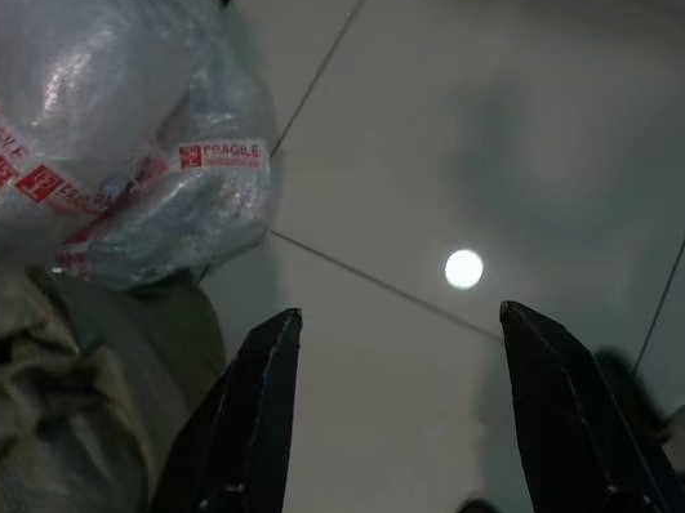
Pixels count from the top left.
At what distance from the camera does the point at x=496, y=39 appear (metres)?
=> Estimated at 0.804 meters.
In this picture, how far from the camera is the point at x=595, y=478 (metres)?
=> 0.069 meters.
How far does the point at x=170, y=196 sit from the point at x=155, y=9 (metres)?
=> Close to 0.185 meters.
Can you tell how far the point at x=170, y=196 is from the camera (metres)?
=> 0.577 meters, roughly.
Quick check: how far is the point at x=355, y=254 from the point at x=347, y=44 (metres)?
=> Just about 0.320 meters.
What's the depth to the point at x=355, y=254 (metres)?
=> It's about 0.690 meters away.
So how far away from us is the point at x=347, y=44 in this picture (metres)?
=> That's 0.775 meters.
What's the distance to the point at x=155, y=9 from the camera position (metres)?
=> The depth is 0.519 meters.
